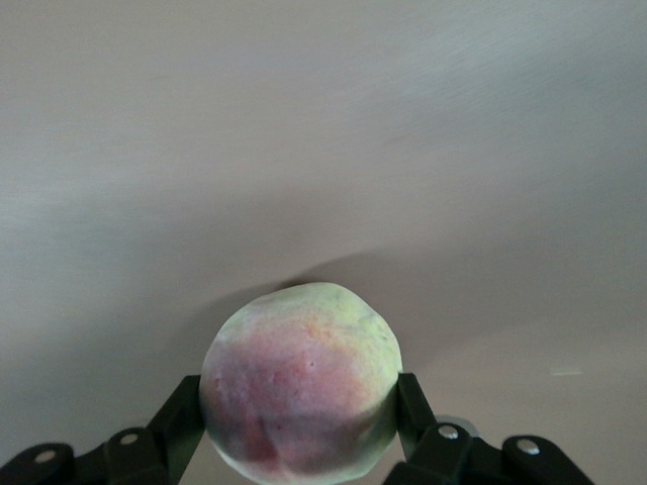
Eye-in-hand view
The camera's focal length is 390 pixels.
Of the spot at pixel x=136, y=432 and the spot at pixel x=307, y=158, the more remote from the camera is the spot at pixel x=307, y=158.
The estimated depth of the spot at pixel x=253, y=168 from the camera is 175 mm.
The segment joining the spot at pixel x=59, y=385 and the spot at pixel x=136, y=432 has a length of 115 mm.
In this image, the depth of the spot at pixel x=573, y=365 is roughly 203 mm.
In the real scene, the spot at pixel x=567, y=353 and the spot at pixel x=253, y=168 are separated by 184 mm, point to point.
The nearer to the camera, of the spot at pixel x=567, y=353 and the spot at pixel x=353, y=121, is the spot at pixel x=353, y=121.
